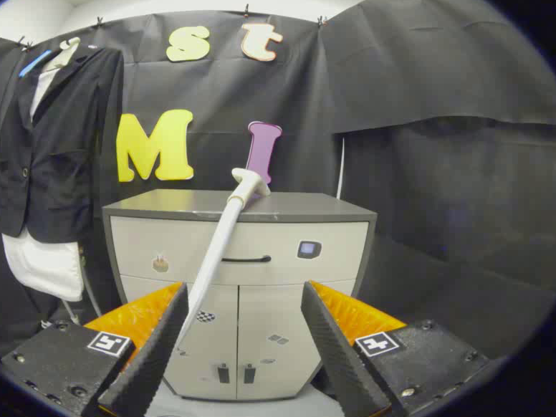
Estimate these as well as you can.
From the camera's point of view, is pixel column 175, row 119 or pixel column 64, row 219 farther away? pixel column 175, row 119
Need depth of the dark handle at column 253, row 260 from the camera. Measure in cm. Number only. 37.9
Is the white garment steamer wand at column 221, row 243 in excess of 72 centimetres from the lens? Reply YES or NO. NO.
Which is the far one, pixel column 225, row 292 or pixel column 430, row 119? pixel column 430, row 119
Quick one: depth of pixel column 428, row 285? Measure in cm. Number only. 59.0
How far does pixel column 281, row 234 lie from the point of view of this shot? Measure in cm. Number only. 38.5
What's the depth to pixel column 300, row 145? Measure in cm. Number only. 90.4
